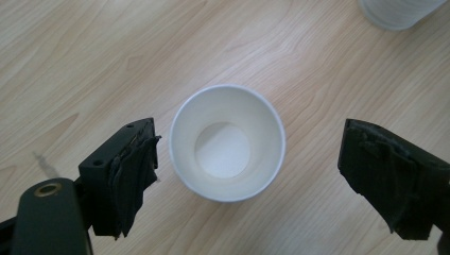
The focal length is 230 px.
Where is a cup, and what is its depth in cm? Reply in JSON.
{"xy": [227, 139], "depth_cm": 22.3}
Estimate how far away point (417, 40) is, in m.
0.249
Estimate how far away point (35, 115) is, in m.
0.221
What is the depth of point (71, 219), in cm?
5.3
